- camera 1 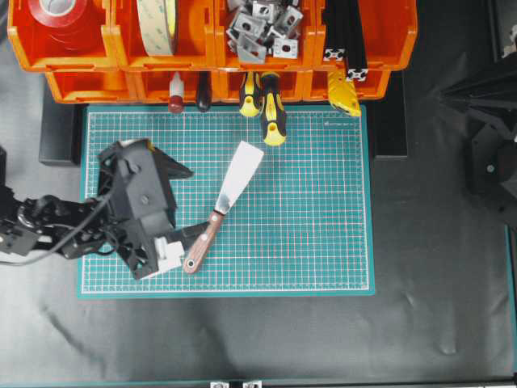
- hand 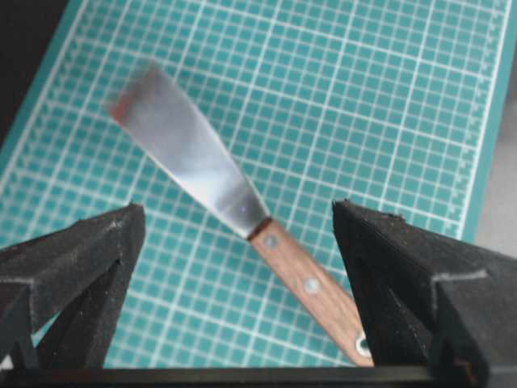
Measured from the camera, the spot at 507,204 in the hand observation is 30.8cm away.
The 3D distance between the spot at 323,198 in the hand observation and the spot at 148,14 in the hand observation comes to 16.7cm.
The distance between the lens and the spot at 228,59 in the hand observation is 32.9cm.
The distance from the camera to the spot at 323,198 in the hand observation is 30.5cm.
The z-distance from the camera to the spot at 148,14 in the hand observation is 33.8cm.
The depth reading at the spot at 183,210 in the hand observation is 30.4cm.
